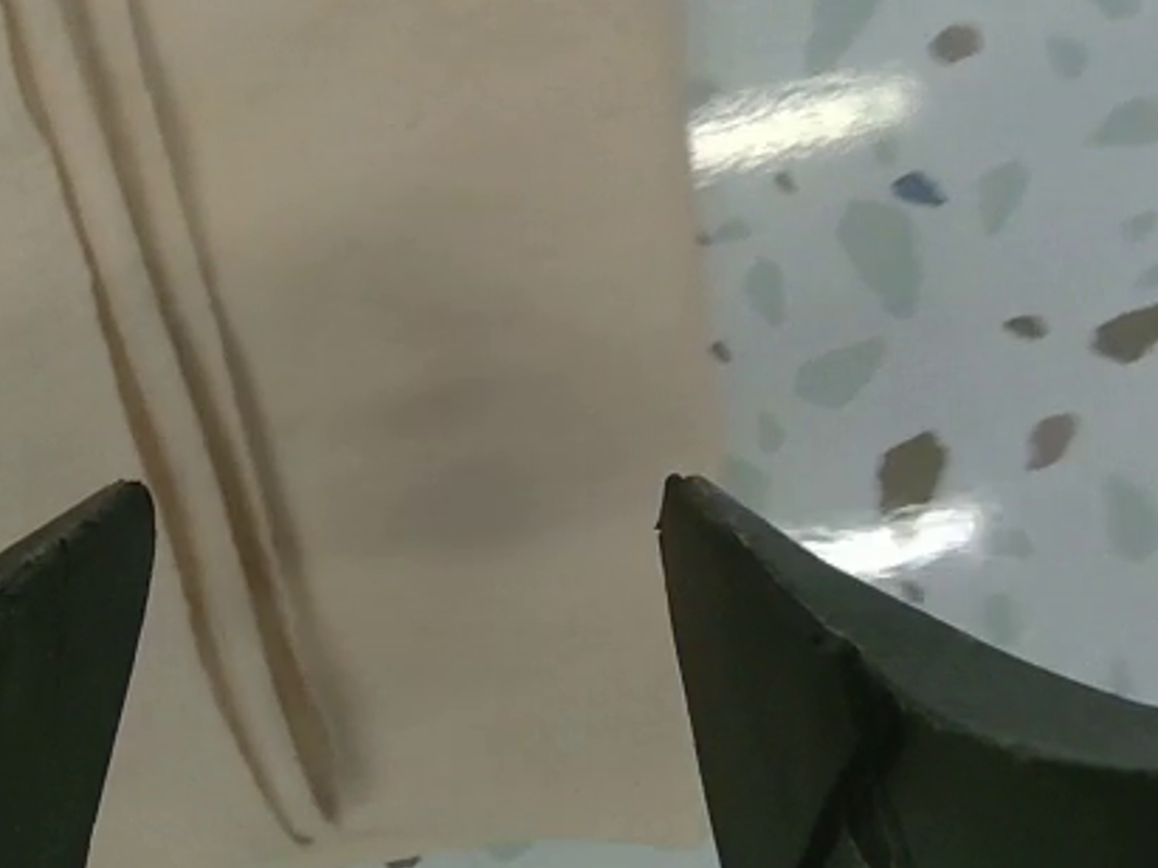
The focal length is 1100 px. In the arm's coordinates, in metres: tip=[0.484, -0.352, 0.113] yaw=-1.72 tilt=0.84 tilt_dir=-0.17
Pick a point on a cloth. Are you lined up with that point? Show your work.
Cloth: pixel (116, 52)
Going straight down, the gripper lands at: (414, 427)
Error right in the picture ≈ -0.058 m
Error up in the picture ≈ 0.074 m
Picture right, in the arm's axes = (cos(yaw), sin(yaw)) = (cos(-1.72), sin(-1.72)) = (-0.149, -0.989)
Picture up, in the arm's axes = (-sin(yaw), cos(yaw)) = (0.989, -0.149)
Move = error right · picture right + error up · picture up = -0.058 · (-0.149, -0.989) + 0.074 · (0.989, -0.149) = (0.082, 0.046) m
New position = tip + move = (0.484, -0.352) + (0.082, 0.046) = (0.566, -0.306) m
Length of the move = √(0.082² + 0.046²) = 0.094 m
Lined up (within 0.02 m)? 0.094 ≥ 0.02, so no
